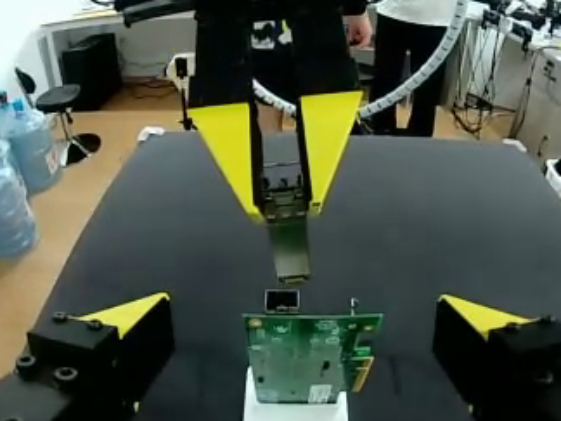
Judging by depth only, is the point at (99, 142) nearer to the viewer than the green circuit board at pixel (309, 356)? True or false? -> False.
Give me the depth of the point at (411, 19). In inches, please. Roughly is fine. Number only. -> 49
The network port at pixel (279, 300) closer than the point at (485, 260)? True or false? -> True.
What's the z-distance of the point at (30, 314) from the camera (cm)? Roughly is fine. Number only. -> 111
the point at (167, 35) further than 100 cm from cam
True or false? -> True.
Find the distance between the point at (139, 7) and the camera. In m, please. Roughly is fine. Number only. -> 0.14
